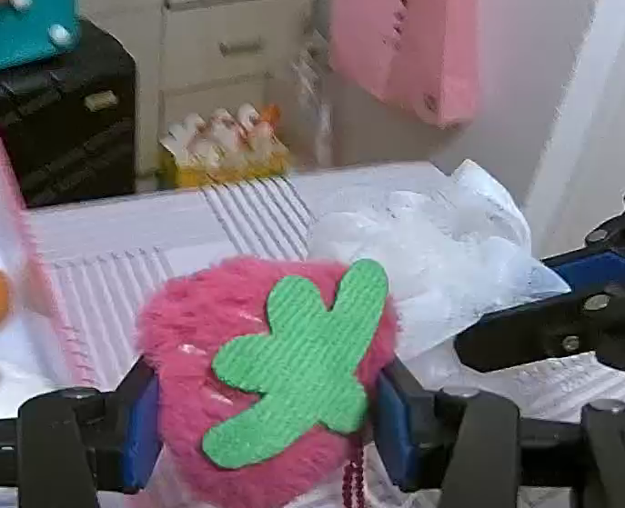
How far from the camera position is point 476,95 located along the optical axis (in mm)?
1058

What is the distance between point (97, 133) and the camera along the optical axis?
100.8 cm

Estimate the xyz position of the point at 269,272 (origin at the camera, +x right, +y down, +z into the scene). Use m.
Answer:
(-0.010, 0.004, 0.152)

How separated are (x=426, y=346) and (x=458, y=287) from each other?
2.0 cm

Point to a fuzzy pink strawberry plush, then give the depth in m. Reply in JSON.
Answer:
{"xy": [269, 371], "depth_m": 0.134}

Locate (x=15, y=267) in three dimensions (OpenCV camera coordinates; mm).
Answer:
(-163, 9, 350)

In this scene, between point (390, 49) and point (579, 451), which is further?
point (390, 49)

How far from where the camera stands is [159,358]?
0.447ft

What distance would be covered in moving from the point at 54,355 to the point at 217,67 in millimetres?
1155

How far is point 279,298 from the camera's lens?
0.14 m

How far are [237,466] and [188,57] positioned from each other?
1.27 metres

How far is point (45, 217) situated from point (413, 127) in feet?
2.82

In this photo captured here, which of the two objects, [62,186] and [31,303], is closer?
[31,303]

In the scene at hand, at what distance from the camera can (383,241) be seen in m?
0.21

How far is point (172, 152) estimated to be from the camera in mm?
1368

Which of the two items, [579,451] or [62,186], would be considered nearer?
[579,451]

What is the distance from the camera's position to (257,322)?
14.2 cm

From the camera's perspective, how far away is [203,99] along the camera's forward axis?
1388mm
